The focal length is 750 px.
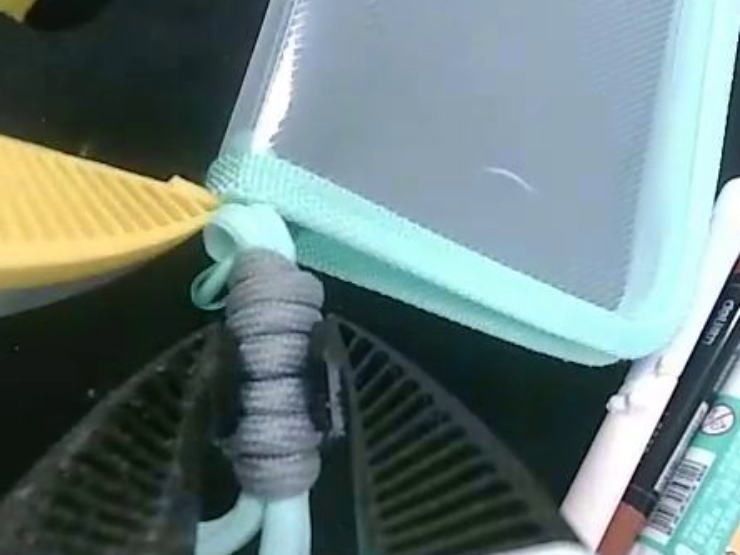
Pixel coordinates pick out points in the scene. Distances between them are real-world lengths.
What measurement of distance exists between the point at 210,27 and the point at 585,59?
10.3 cm

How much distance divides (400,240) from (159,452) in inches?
2.96

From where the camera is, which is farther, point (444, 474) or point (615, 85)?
point (615, 85)

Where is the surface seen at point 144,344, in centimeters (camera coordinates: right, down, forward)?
(-5.5, 1.6, 18.1)

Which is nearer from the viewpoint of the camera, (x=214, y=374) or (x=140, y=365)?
(x=214, y=374)

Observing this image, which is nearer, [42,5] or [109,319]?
[42,5]

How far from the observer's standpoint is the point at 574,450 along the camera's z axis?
0.212 meters

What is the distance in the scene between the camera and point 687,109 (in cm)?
21.5

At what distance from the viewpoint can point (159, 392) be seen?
107mm

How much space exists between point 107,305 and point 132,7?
0.075 m

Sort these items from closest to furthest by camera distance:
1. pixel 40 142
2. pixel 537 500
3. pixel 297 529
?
pixel 537 500 < pixel 297 529 < pixel 40 142

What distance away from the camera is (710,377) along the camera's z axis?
21.6 centimetres

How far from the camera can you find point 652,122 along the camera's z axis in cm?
21.7

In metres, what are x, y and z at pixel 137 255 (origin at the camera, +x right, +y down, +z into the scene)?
(-0.036, -0.003, 0.116)

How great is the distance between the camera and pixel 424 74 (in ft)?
0.616

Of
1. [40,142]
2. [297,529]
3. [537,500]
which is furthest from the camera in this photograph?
[40,142]

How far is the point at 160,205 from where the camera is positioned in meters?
0.123

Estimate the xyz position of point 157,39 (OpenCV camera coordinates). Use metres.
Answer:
(-0.053, -0.060, 0.186)

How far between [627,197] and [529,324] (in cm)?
5.7

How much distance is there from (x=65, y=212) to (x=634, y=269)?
153mm

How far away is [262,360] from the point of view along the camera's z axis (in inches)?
4.67

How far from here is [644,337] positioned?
0.650 ft
